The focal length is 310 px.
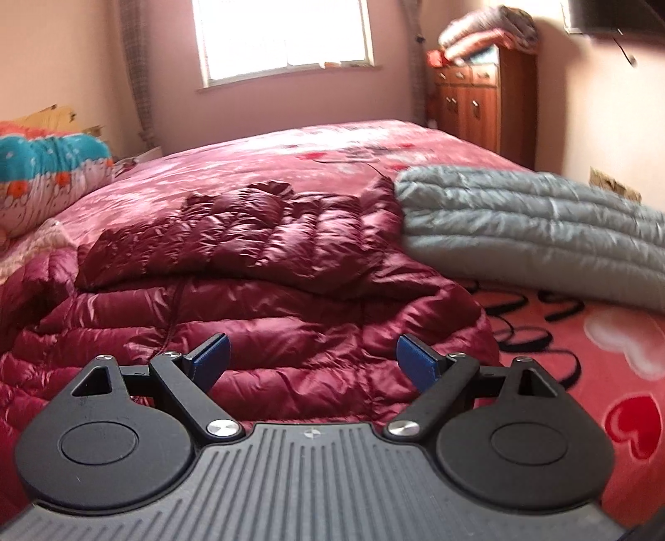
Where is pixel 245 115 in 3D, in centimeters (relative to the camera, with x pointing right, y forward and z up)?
(-65.0, 213.7, 120.4)

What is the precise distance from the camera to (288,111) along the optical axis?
217.3 cm

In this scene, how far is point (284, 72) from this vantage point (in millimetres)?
2020

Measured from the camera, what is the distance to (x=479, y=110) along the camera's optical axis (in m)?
1.474

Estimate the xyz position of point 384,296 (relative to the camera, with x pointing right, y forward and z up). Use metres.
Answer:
(0.051, 0.282, -0.024)

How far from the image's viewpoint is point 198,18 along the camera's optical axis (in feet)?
5.460

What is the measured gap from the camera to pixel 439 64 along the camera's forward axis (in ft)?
5.479

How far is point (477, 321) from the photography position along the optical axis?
0.235m

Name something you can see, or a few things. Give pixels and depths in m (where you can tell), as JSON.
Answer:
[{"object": "bright window", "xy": [282, 37]}, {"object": "wooden cabinet", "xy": [477, 104], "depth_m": 1.470}, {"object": "bed", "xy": [589, 345], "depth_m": 0.217}, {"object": "maroon jacket", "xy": [249, 300], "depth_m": 0.279}, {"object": "grey jacket", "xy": [536, 229], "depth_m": 0.299}]

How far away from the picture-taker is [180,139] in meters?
2.146

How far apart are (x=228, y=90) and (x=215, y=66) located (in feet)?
0.859

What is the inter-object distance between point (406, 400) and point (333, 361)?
0.211 feet

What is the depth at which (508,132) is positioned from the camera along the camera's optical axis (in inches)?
54.06

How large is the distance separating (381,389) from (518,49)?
181.0 centimetres

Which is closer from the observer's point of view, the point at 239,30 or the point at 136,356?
the point at 136,356

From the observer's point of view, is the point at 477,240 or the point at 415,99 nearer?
the point at 477,240

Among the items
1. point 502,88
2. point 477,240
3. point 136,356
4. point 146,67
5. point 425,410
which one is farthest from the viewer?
point 146,67

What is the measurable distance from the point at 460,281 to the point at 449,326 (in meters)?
0.125
